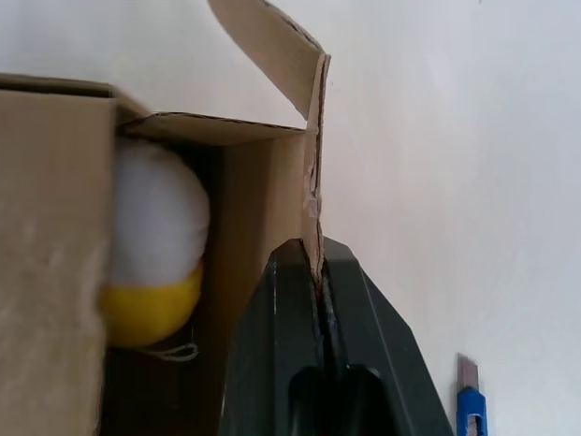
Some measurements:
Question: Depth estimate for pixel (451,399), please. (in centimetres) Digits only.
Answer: 19.2

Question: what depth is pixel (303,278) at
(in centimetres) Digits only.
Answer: 6.9

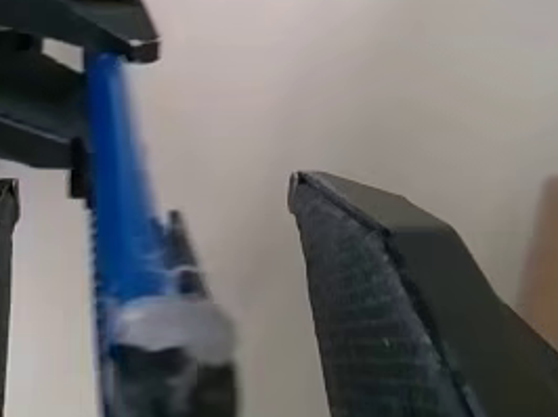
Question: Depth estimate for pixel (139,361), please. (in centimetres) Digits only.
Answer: 7.9

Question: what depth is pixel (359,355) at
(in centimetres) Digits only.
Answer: 8.3

